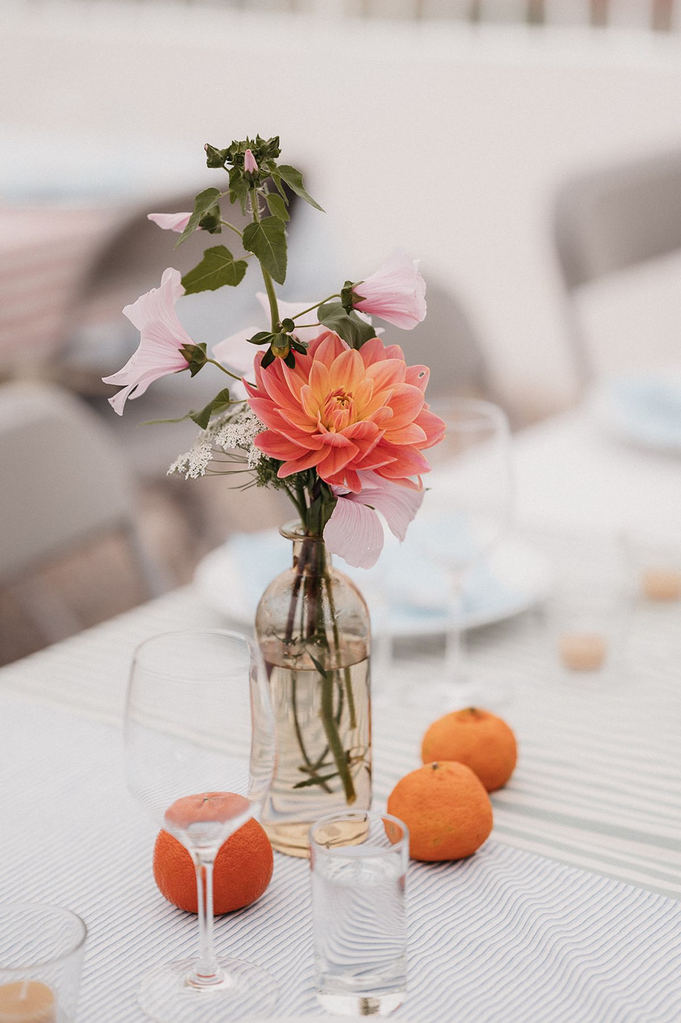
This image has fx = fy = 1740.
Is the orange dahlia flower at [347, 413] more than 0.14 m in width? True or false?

False.

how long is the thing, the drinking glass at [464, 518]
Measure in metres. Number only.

0.220

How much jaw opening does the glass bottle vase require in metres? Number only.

0.058

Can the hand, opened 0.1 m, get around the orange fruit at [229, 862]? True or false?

True.

